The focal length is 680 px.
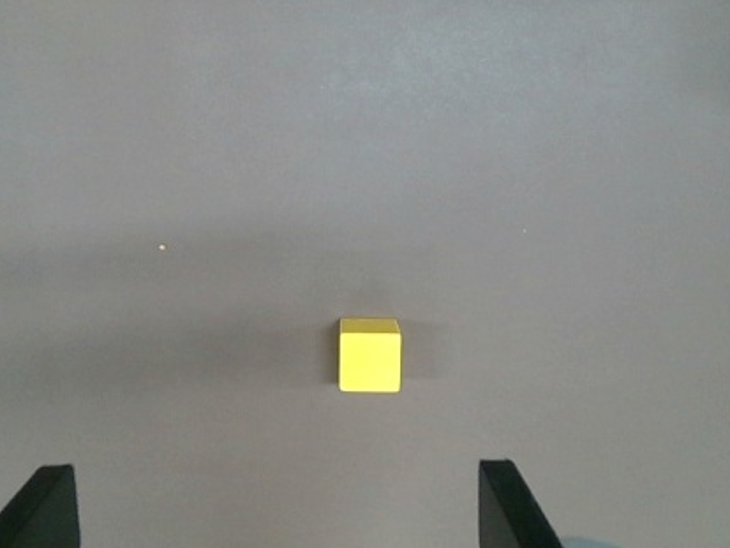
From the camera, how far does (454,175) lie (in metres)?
0.573

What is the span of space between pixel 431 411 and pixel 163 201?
29.5 centimetres

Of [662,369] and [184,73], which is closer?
[184,73]

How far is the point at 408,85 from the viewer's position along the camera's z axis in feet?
1.828

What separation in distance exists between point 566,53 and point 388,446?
0.368 m

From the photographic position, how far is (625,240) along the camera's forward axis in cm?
59.0

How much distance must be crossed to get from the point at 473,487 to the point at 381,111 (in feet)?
1.120

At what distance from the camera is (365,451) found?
61.8cm

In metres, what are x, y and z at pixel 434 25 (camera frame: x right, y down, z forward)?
(0.057, -0.203, 0.548)

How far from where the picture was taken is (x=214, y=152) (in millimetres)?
561

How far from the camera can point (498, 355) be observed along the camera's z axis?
0.606 m

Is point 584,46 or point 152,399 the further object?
point 152,399

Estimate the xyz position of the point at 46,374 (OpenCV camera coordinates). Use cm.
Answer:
(-28.1, 8.9, 59.2)

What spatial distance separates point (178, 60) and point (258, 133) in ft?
0.290

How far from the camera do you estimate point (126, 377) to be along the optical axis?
0.595 metres

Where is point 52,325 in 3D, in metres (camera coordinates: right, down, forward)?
(-0.274, 0.045, 0.584)

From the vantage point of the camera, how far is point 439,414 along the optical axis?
614 millimetres

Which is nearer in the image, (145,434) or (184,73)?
(184,73)

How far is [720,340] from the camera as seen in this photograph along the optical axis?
0.611 metres

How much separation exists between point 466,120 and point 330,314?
200mm

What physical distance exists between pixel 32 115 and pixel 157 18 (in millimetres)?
134
